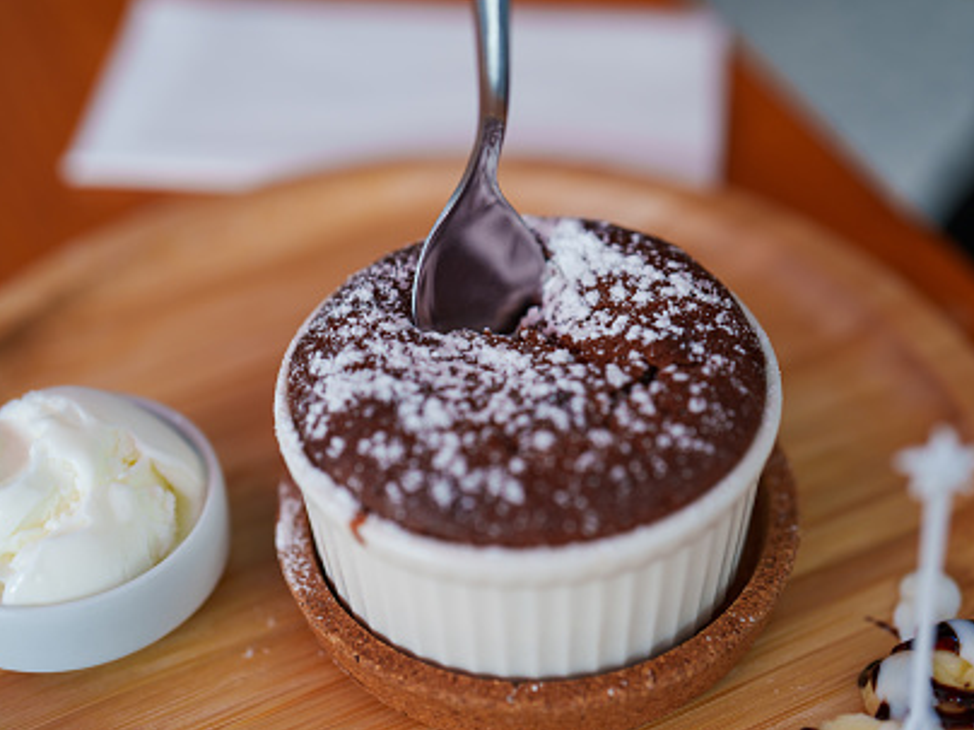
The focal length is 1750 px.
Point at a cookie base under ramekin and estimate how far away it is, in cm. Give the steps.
Location: (553, 695)
Opposite edges: (336, 661), (765, 622)
Size in the image = √((765 - 336)² + (661 - 622)²) = 431 px
Physical size ≈ 8.0 cm
Distance = focal length · physical size / size in the image = 1750 · 8.0 / 431 = 32.5 cm
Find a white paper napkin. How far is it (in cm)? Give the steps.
Location: (391, 90)
Opposite edges: (97, 90), (724, 80)
Size in the image = √((724 - 97)² + (90 - 80)²) = 627 px
Physical size ≈ 18.5 cm
Distance = focal length · physical size / size in the image = 1750 · 18.5 / 627 = 51.6 cm
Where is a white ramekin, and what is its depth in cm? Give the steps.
Location: (541, 579)
Opposite edges: (329, 574), (738, 560)
Size in the image = √((738 - 329)² + (574 - 560)²) = 409 px
Physical size ≈ 7.4 cm
Distance = focal length · physical size / size in the image = 1750 · 7.4 / 409 = 31.7 cm
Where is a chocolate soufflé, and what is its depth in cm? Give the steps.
Location: (536, 456)
Opposite edges: (304, 499), (777, 413)
Size in the image = √((777 - 304)² + (499 - 413)²) = 481 px
Physical size ≈ 8.7 cm
Distance = focal length · physical size / size in the image = 1750 · 8.7 / 481 = 31.7 cm
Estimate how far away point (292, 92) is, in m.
0.515
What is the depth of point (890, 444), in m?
0.389
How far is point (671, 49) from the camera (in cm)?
53.7
